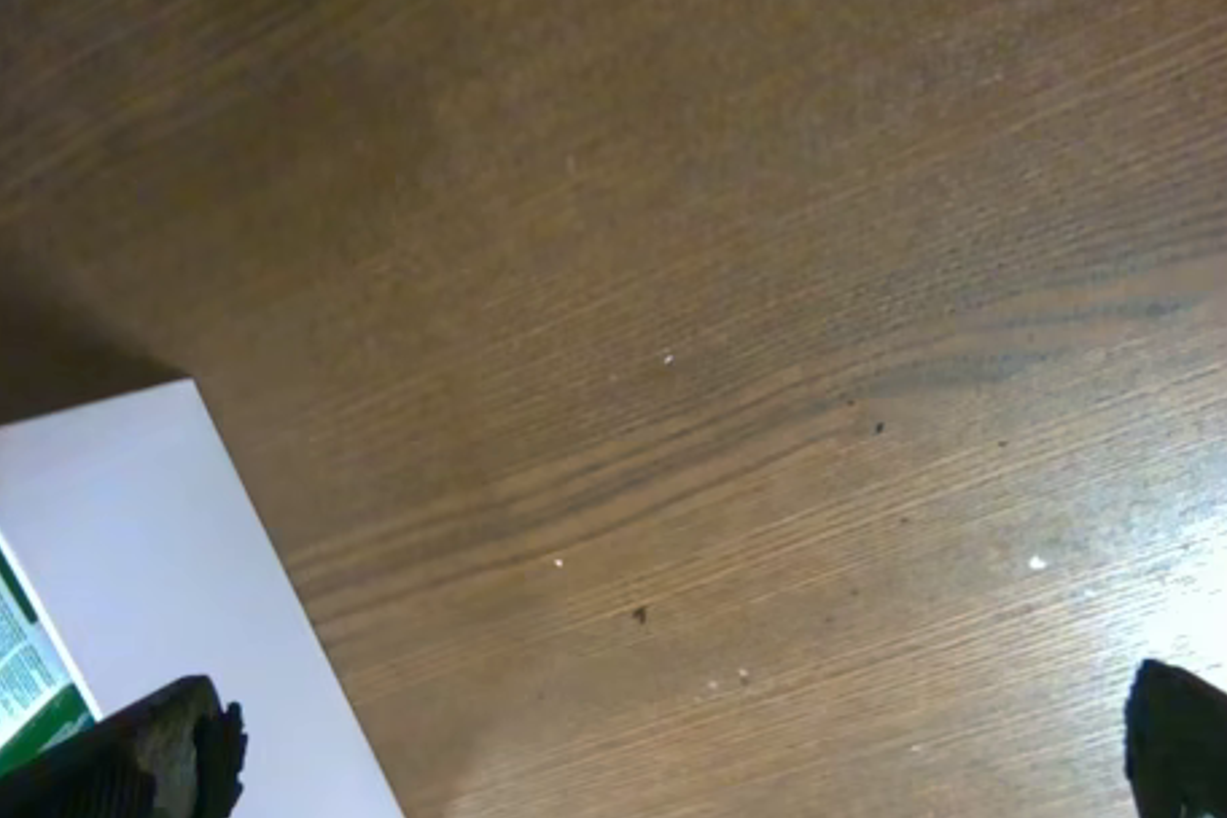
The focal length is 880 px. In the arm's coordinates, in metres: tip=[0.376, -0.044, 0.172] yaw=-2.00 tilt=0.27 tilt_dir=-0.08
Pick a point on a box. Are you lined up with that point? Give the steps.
Box: at (119, 515)
Spot straight below the gripper: (704, 417)
Gap right in the image ≈ -0.154 m
Gap up in the image ≈ -0.019 m
Image right, in the arm's axes = (cos(yaw), sin(yaw)) = (cos(-2.00), sin(-2.00)) = (-0.416, -0.909)
Image up, in the arm's axes = (-sin(yaw), cos(yaw)) = (0.909, -0.416)
Move = gap right · image right + gap up · image up = -0.154 · (-0.416, -0.909) + (-0.019) · (0.909, -0.416) = (0.047, 0.148) m
Target = tip + move = (0.376, -0.044) + (0.047, 0.148) = (0.423, 0.104) m
Length of the move = √(0.047² + 0.148²) = 0.155 m
Lined up (within 0.02 m)? 0.155 ≥ 0.02, so no
